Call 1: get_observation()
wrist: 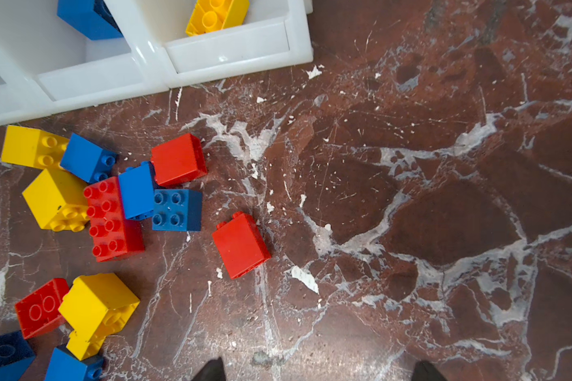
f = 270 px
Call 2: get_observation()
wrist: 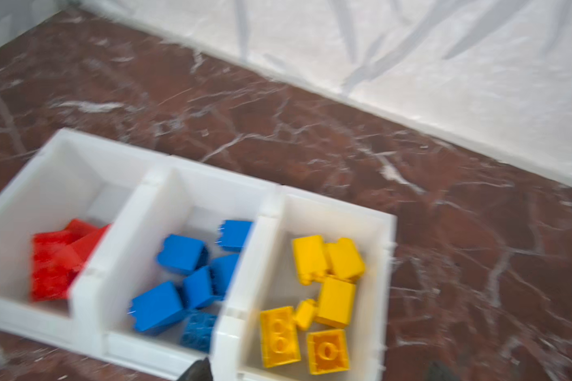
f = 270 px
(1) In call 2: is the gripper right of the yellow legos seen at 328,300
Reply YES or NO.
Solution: NO.
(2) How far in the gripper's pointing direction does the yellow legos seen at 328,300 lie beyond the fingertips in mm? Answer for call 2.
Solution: About 148 mm.
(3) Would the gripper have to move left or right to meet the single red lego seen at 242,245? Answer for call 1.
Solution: From what I can see, left.
